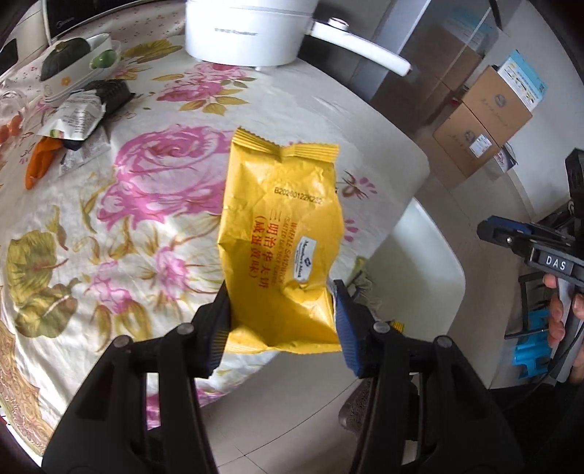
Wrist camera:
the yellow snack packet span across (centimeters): 5.7
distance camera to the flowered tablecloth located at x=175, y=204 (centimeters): 17.9
